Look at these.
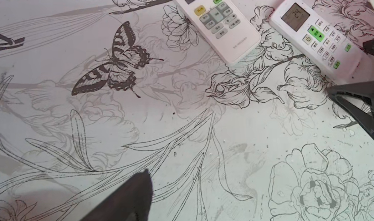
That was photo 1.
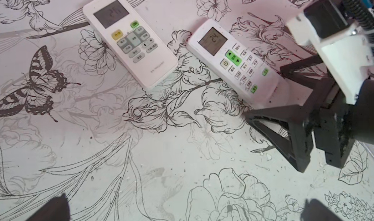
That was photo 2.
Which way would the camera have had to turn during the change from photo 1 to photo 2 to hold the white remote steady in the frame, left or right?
left
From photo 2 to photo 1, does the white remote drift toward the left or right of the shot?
right
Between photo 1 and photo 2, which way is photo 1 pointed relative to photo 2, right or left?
left
